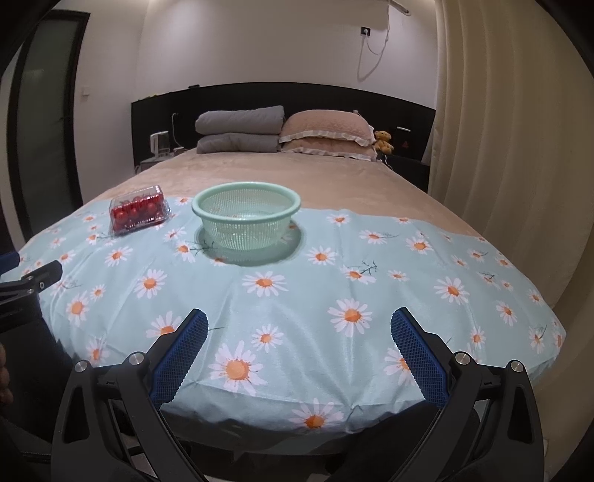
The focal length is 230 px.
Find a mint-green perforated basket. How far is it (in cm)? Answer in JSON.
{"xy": [256, 218], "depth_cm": 34.5}
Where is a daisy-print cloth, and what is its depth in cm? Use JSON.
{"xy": [300, 363], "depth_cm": 23.3}
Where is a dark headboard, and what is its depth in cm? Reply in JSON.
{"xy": [386, 112], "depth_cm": 164.2}
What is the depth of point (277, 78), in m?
1.587
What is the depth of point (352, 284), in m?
0.343
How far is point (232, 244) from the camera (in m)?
0.386
